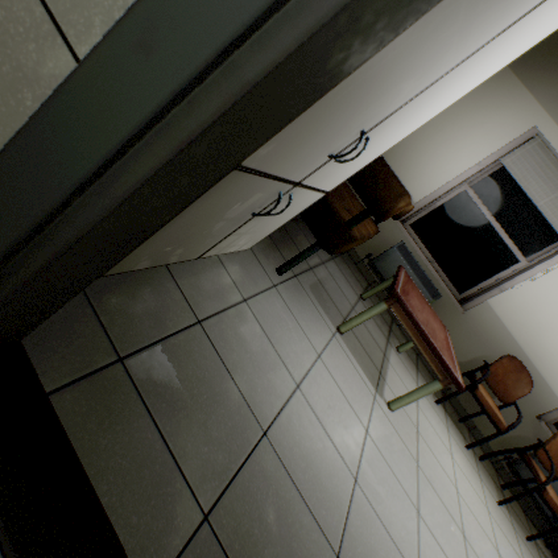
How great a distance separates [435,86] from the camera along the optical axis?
148 cm

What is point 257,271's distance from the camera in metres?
2.58

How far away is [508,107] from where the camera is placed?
478 centimetres

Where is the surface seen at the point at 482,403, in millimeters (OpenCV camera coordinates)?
(1985, 1203, 4551)

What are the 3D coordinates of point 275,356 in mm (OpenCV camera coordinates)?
(-31, 376, 2146)

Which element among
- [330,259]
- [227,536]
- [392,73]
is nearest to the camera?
[392,73]

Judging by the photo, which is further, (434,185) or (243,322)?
(434,185)

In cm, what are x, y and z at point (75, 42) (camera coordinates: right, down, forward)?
(-32, -37, 60)

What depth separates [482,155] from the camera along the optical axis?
16.1 feet

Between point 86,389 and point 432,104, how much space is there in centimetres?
162

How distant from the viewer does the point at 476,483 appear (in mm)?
4207

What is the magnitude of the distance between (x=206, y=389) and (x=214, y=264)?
759 mm

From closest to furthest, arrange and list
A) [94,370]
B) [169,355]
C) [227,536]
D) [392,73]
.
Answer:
[392,73], [94,370], [227,536], [169,355]

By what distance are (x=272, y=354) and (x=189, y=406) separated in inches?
30.3

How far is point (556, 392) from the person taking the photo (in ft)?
16.7

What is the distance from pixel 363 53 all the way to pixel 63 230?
1.80ft

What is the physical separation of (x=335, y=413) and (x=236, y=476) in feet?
3.45

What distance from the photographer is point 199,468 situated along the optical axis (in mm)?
1314

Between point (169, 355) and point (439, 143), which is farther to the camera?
point (439, 143)

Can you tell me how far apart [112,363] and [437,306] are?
4704 mm

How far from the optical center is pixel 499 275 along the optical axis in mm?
5158

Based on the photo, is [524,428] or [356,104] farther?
[524,428]

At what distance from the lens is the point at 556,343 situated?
5010mm
